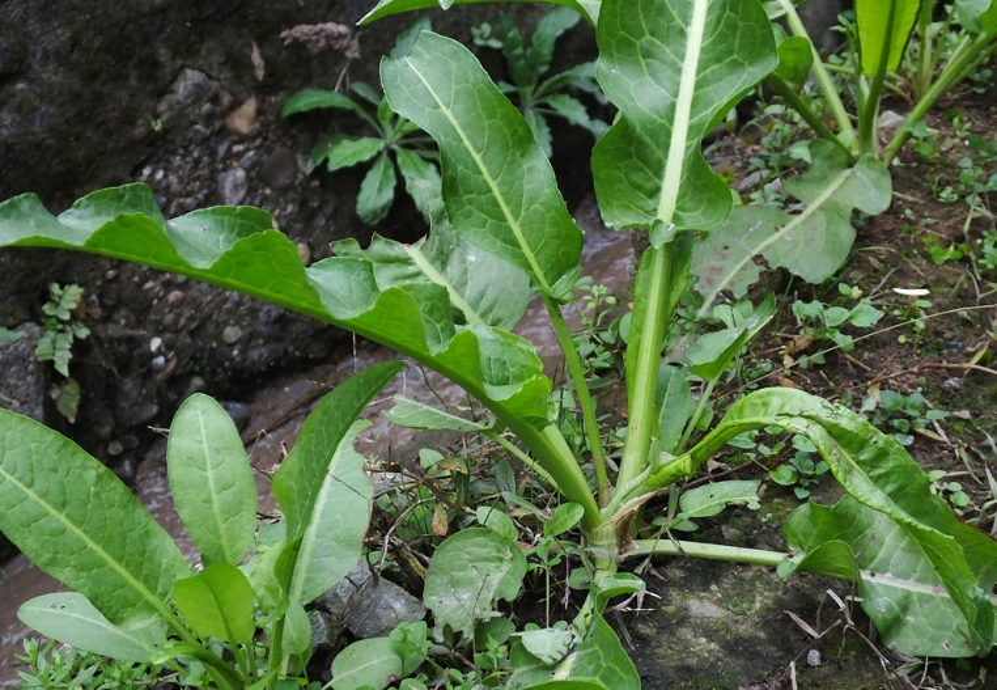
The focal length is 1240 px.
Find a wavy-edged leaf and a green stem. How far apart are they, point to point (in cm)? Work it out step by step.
Wavy-edged leaf: at (486, 160), depth ≈ 79.9 cm
Green stem: at (648, 365), depth ≈ 78.4 cm
Difference across the image ≈ 16.8 cm
Depth difference = 79.9 − 78.4 = 1.5 cm
Straight-line distance = √(difference across the image² + depth difference²) = √(16.8² + 1.5²) = 16.9 cm
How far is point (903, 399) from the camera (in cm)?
83.9
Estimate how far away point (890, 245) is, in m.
0.98
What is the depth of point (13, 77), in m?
1.15
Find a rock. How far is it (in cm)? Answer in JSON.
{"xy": [370, 604], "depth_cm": 75.7}
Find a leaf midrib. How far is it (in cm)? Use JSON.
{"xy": [489, 181], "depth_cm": 79.8}
